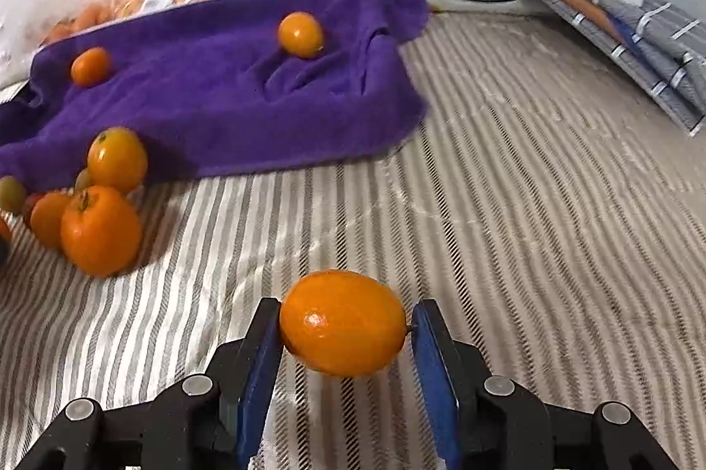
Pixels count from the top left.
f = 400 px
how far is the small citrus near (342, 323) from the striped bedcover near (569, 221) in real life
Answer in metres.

0.13 m

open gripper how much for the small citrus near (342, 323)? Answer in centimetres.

4 cm

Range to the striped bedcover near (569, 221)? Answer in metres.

0.17 m

